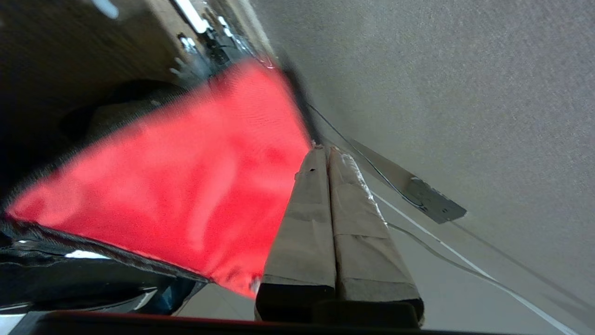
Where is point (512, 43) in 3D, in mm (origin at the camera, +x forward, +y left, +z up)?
(156, -112, 67)

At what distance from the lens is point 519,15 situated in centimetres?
14.1

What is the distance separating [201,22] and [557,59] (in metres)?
0.352

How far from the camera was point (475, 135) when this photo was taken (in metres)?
0.250

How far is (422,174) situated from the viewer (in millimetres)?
419

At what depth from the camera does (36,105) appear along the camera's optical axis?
1.020ft

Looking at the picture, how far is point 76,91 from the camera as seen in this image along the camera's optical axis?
0.330 meters

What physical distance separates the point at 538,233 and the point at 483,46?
24.7 centimetres

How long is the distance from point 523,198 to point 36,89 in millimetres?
487

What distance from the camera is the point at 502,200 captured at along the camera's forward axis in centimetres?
31.3

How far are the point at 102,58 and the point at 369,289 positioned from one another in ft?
1.239

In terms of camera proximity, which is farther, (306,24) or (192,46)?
(192,46)

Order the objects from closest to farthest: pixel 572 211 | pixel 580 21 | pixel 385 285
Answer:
1. pixel 385 285
2. pixel 580 21
3. pixel 572 211

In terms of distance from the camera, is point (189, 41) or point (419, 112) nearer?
point (419, 112)

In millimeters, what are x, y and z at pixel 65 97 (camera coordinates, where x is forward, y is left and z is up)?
(326, 254, 80)

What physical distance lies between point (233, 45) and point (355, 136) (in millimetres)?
230

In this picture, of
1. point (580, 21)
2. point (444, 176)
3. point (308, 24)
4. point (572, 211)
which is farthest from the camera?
point (444, 176)

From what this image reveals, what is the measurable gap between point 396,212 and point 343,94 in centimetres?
45.5

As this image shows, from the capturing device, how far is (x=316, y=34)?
299mm

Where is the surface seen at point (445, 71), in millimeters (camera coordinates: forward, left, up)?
(213, -104, 70)

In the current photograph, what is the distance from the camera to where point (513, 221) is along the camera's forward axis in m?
0.337

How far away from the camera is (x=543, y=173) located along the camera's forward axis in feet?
0.745

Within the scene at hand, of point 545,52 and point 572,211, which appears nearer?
point 545,52
